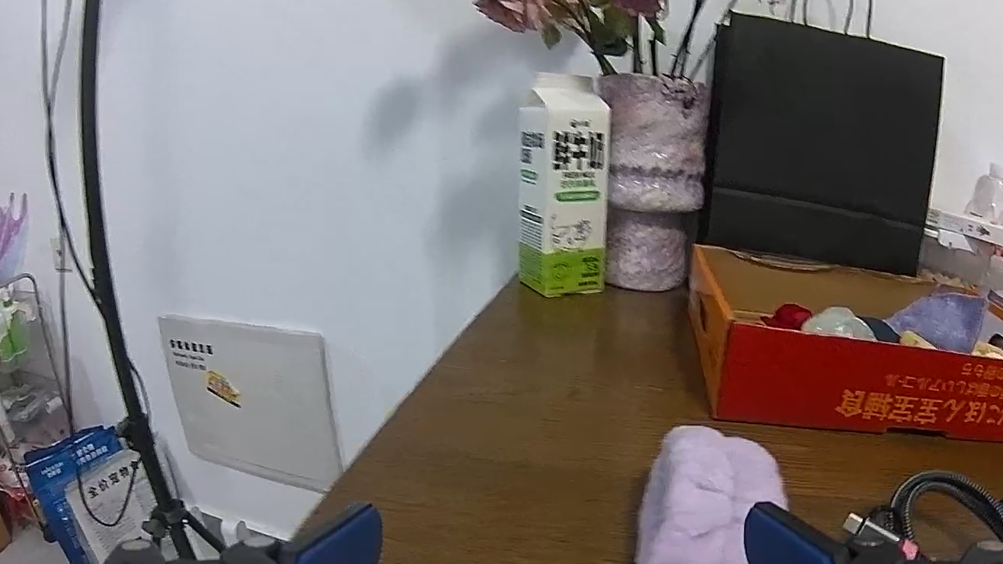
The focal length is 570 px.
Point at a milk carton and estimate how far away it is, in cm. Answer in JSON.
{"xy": [565, 119], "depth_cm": 53.2}
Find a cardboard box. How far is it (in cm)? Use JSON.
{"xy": [764, 373], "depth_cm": 36.0}
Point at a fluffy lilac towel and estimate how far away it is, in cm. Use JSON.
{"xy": [704, 483], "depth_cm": 22.4}
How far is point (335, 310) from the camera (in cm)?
86.8
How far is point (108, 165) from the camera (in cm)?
83.1
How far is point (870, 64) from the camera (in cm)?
48.9
